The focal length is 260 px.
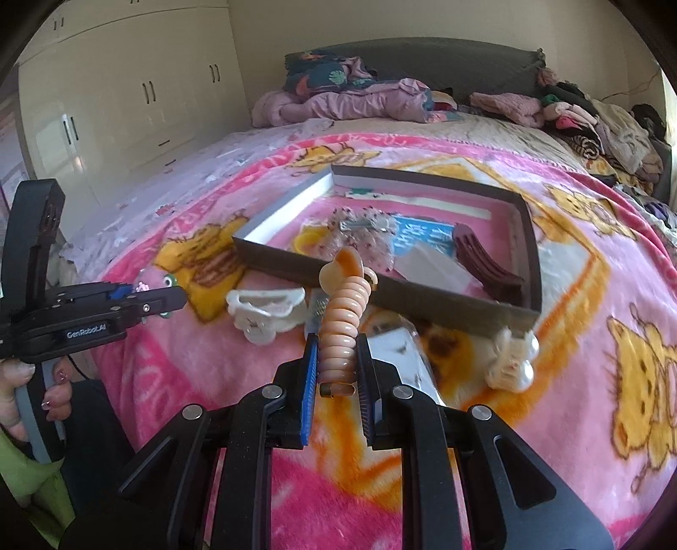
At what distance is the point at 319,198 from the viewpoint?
0.39 meters

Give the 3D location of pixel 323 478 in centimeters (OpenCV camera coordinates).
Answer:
(-0.8, 12.4, 12.6)

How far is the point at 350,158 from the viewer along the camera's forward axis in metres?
0.55

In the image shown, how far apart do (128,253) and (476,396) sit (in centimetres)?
56.1

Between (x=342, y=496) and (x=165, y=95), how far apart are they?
264.7cm

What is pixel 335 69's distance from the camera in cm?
113.9

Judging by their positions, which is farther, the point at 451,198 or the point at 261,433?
the point at 451,198

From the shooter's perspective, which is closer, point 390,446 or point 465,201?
point 390,446

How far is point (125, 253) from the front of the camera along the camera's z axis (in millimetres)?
382

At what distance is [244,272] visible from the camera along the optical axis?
0.28 metres

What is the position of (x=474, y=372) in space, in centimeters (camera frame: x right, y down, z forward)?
(10.1, 6.9, 16.1)

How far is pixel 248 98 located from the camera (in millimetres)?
2294

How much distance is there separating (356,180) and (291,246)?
0.616 feet

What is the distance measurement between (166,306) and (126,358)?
0.13 meters

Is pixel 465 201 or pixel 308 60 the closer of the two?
pixel 465 201

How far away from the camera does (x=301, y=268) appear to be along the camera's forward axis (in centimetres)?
23.4

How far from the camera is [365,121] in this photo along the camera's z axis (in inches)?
42.78

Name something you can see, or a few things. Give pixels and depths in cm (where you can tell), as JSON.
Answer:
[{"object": "dark red comb clip", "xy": [482, 262], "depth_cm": 22.6}, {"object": "yellow ring", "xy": [308, 240]}, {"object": "pearl clip", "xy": [511, 359], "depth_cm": 13.6}, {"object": "pink cartoon blanket", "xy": [549, 338], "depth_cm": 15.7}, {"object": "blue card", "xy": [423, 237]}, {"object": "peach banana hair clip", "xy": [342, 312], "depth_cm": 11.8}]
